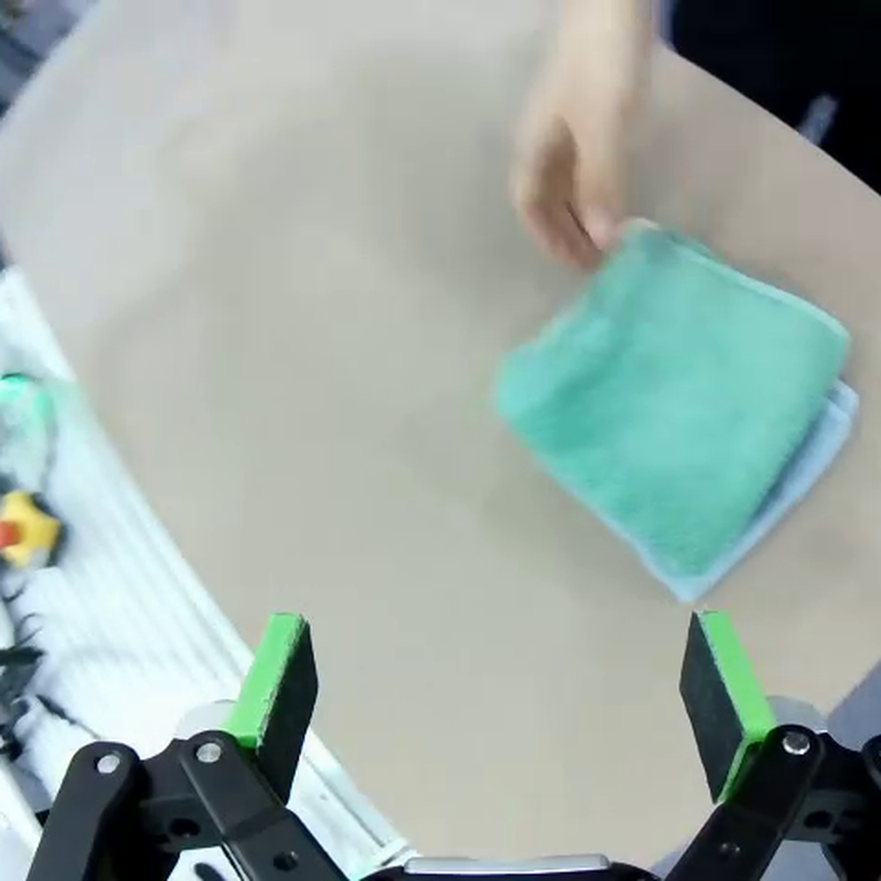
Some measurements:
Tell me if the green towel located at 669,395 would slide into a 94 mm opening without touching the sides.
No

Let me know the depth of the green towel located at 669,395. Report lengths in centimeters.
39.5 cm

